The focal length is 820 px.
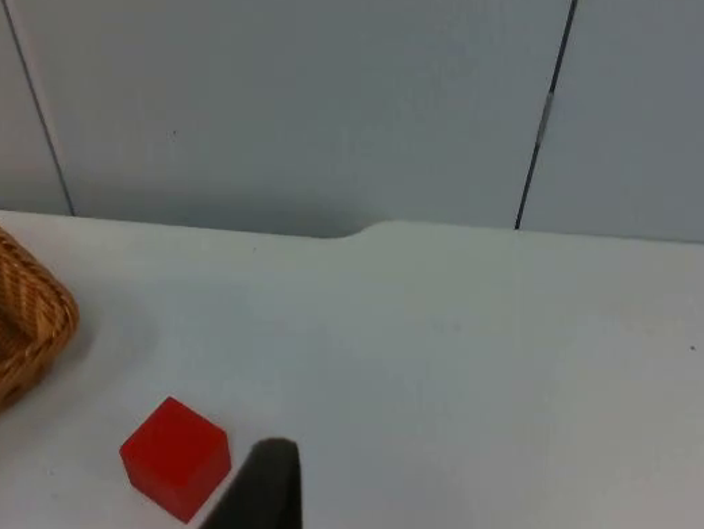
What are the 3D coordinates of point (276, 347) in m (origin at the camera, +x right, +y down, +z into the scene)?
(-0.058, 0.064, 0.633)

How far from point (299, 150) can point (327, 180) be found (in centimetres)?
3.9

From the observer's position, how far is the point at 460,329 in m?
0.648

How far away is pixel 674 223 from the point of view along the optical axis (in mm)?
699

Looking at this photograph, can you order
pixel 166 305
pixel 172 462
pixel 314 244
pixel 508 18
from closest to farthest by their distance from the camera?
pixel 172 462
pixel 508 18
pixel 166 305
pixel 314 244

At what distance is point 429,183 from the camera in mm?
689

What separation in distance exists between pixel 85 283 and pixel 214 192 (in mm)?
135

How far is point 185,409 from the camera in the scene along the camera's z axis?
0.535 meters

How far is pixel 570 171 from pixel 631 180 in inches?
1.92

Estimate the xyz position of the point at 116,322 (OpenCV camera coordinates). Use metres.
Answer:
(-0.185, 0.046, 0.646)

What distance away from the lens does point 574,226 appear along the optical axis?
713mm

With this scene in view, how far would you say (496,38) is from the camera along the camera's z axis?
0.574 m

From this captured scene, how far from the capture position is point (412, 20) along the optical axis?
56.9cm

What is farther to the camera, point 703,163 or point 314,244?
point 314,244

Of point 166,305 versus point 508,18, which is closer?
point 508,18

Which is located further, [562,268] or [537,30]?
[562,268]

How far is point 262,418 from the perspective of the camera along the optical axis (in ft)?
1.929

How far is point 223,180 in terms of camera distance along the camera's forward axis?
0.712 m

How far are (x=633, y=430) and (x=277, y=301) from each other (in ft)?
0.930

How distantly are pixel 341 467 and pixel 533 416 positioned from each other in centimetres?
14.4

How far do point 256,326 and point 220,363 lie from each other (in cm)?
4.3

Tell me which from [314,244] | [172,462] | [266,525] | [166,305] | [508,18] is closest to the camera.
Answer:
[266,525]

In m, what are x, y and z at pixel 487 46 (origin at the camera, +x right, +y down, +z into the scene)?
(0.094, -0.152, 0.580)
